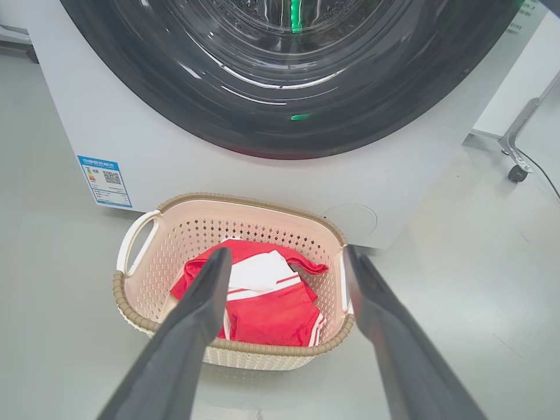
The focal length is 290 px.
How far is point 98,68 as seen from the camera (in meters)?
0.320

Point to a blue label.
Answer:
[104, 181]

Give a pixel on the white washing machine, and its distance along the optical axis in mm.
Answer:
(172,157), 403 mm

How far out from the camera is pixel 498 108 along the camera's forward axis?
0.915 metres

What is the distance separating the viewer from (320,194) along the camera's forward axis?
0.453 metres

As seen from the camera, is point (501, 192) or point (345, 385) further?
point (501, 192)

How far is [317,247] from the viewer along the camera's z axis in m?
0.416

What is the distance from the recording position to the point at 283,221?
0.409 meters

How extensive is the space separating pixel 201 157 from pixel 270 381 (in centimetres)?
32.6

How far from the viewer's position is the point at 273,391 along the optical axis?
37.3 cm

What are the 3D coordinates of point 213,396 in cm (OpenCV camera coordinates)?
(-8.3, 23.6, 34.7)

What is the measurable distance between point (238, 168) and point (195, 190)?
8.3 cm

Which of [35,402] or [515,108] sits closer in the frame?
[35,402]

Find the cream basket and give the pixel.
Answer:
(139,300)

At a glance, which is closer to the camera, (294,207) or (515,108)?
(294,207)

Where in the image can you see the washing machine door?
(284, 122)

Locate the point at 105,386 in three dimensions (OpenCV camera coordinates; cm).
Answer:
(-20.3, 20.5, 31.6)

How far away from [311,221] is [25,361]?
1.251 ft

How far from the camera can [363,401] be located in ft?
1.316

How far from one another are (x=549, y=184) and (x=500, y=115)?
298mm

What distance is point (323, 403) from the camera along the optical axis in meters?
0.383
